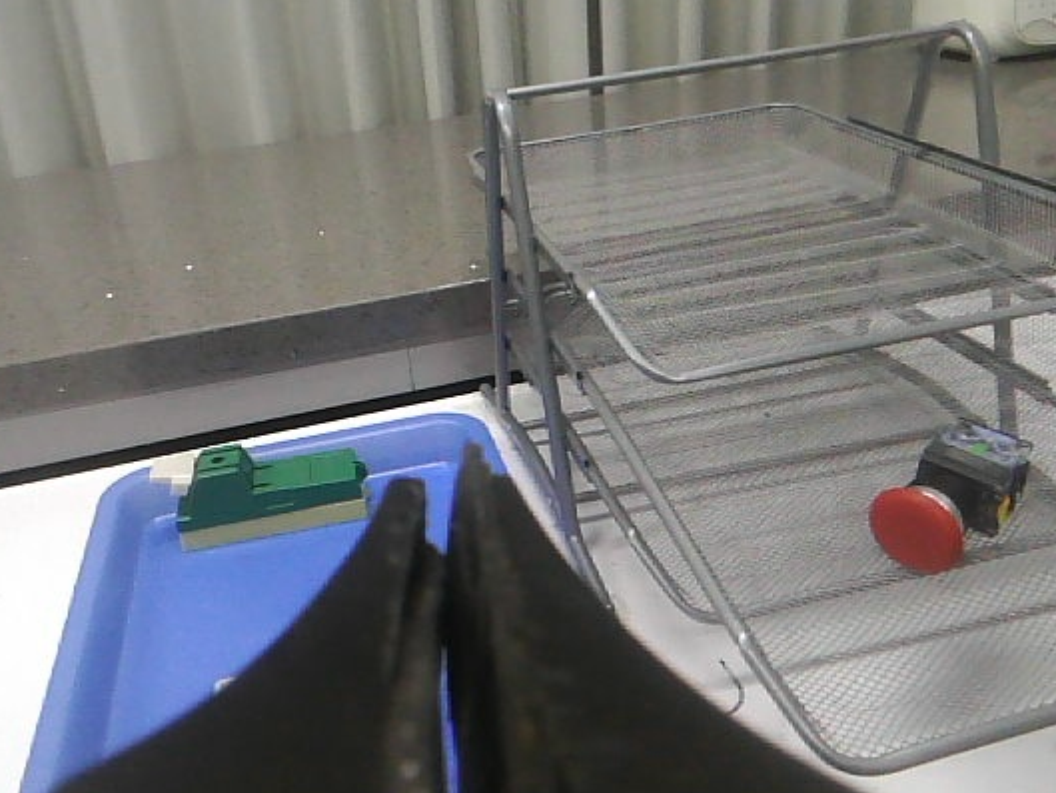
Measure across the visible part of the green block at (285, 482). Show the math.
Real span ~ 11.6 cm
Endpoints: (179, 503), (364, 468)
Span in pixels = sqrt((364 - 179)**2 + (503 - 468)**2) = 188 px
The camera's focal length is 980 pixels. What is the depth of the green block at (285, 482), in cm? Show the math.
Depth = focal length * real span / span in pixels = 980 * 11.6 / 188 = 60.5 cm
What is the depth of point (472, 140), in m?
1.157
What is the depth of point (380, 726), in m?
0.067
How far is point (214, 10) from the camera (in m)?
1.178
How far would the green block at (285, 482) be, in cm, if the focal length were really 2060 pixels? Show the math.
Depth = focal length * real span / span in pixels = 2060 * 11.6 / 188 = 127.1 cm
